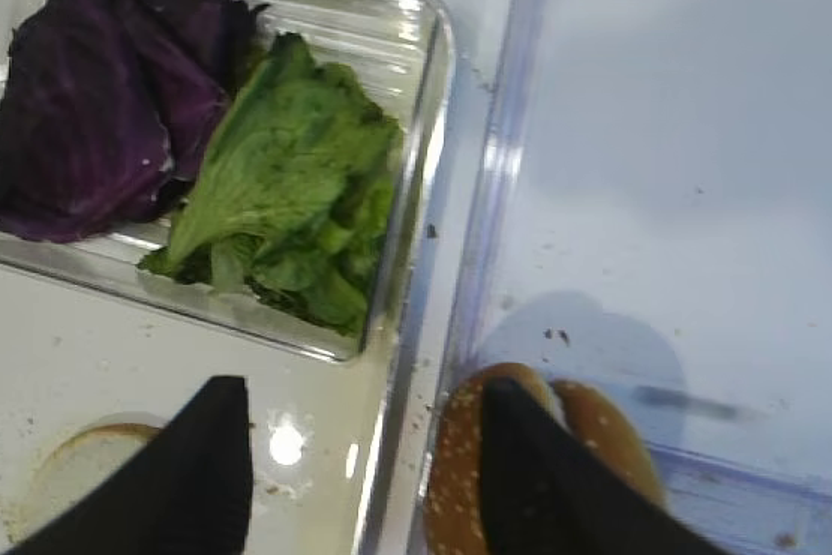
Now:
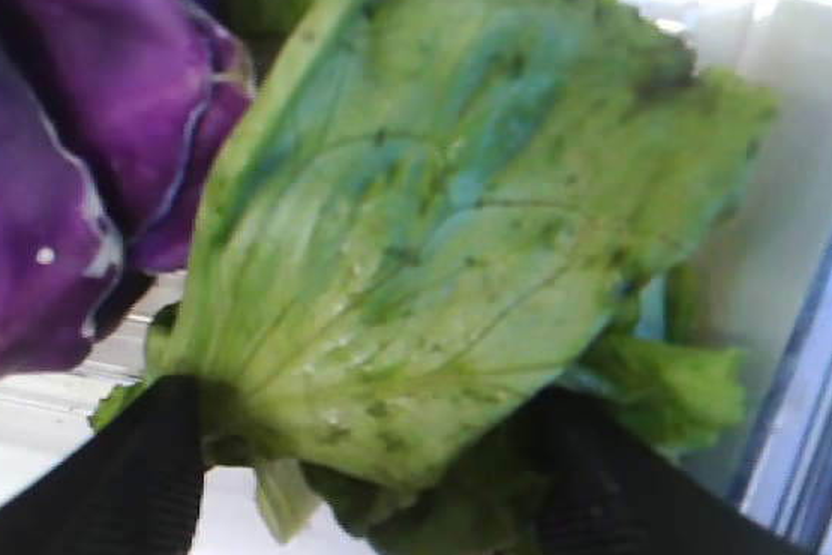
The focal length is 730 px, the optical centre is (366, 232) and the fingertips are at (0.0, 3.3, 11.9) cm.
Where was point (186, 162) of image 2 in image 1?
[202, 133]
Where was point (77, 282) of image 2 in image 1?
[155, 173]
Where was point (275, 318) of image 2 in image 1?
[230, 189]
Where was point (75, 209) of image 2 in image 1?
[160, 144]
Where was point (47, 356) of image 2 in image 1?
[134, 210]
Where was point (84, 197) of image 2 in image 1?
[164, 141]
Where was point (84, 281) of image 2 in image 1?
[158, 173]
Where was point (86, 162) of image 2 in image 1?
[167, 128]
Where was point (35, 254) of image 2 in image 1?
[142, 160]
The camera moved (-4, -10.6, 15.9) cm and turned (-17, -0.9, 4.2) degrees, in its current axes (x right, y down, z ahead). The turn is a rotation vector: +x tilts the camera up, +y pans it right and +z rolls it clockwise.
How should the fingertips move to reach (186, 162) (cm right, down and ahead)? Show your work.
Same point in image 1: (202, 133)
Lens distortion: small
With the camera's turn undone = (202, 133) rotated by (17, 0.9, -4.2) degrees = (184, -89)
Disparity in y = -89 - 162 = -251 px
Pixels from centre = -89 - 232 = -321 px
Depth = (focal length · move down - pixels from centre · move ahead) / disparity = (730 · (-10.6) - (-321) · 15.9) / (-251) = (-7738 - (-5103.9)) / (-251) = -2634.1 / (-251) = 10.5 cm
Right of the camera = (x - centre x) · depth / focal length = (186 - 366) · 10.5 / 730 = -2.6 cm
Down from the camera = (y - centre y) · depth / focal length = (162 - 232) · 10.5 / 730 = -1.0 cm
From the fingertips = (right, down, depth) - fingertips = (-2.6, -1.0, 10.5) - (0.0, 3.3, 11.9) = (-2.6, -4.3, -1.4) cm
Between the fingers? no
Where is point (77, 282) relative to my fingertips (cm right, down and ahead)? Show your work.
Same point in image 1: (155, 173)
Lens distortion: small
With the camera's turn undone = (155, 173) rotated by (17, 0.9, -4.2) degrees = (141, -39)
Disparity in y = -39 - 282 = -321 px
Pixels from centre = -39 - 232 = -271 px
Depth = (focal length · move down - pixels from centre · move ahead) / disparity = (730 · (-10.6) - (-271) · 15.9) / (-321) = (-7738 - (-4308.9)) / (-321) = -3429.1 / (-321) = 10.7 cm
Right of the camera = (x - centre x) · depth / focal length = (77 - 366) · 10.7 / 730 = -4.2 cm
Down from the camera = (y - centre y) · depth / focal length = (282 - 232) · 10.7 / 730 = 0.7 cm
From the fingertips = (right, down, depth) - fingertips = (-4.2, 0.7, 10.7) - (0.0, 3.3, 11.9) = (-4.2, -2.6, -1.2) cm
Between the fingers? no
